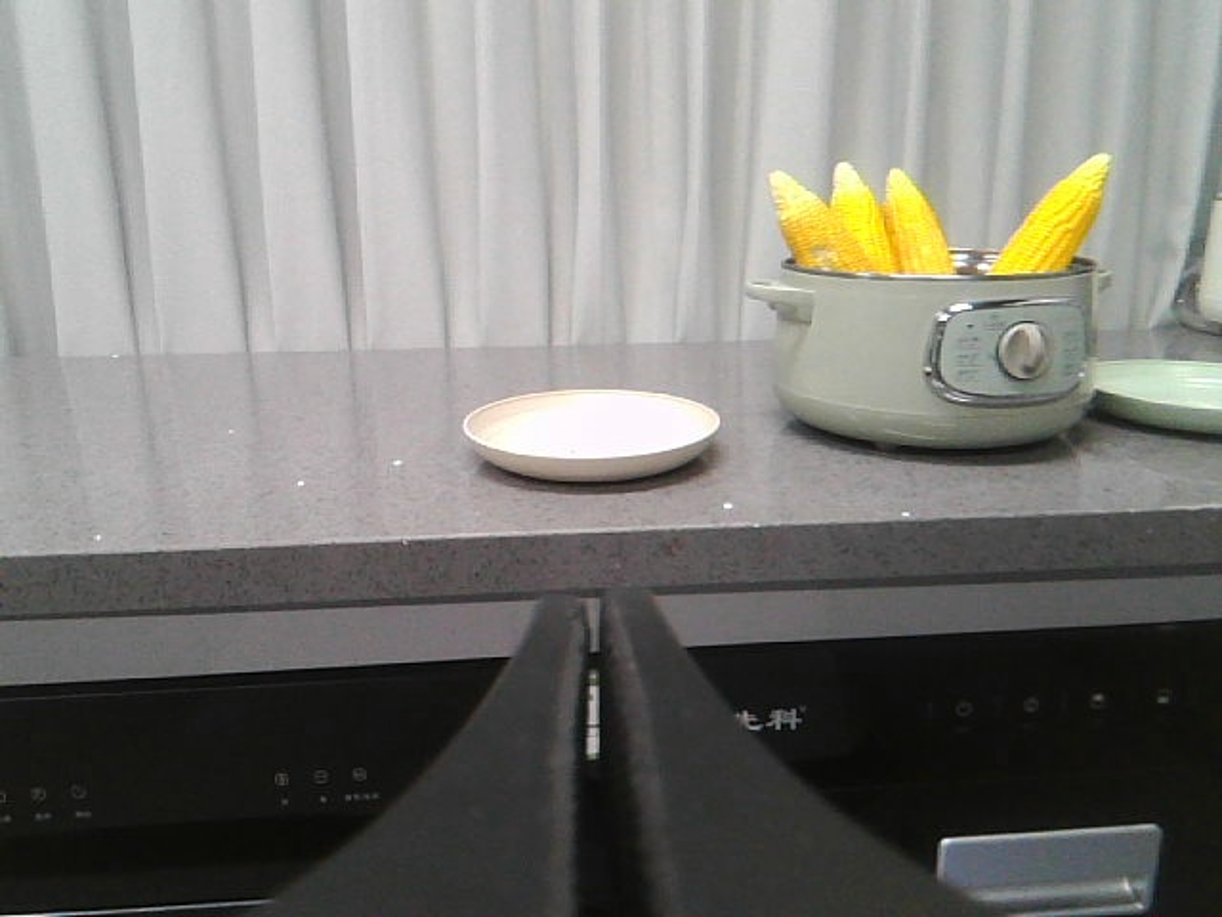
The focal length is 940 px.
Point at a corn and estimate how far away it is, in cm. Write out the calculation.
Location: (1045, 243)
Endpoints: (1037, 205), (1083, 236)
Apparent size = √((1083 - 1037)² + (236 - 205)²) = 55 px
Physical size ≈ 4.2 cm
Depth = focal length · physical size / apparent size = 940 · 4.2 / 55 = 71.8 cm
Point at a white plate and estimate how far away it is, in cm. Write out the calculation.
Location: (583, 434)
Endpoints: (468, 435), (711, 435)
Apparent size = 711 - 468 = 243 px
Physical size ≈ 18.6 cm
Depth = focal length · physical size / apparent size = 940 · 18.6 / 243 = 72.0 cm
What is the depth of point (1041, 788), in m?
0.661
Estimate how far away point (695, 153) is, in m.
1.124
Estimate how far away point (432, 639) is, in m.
0.597
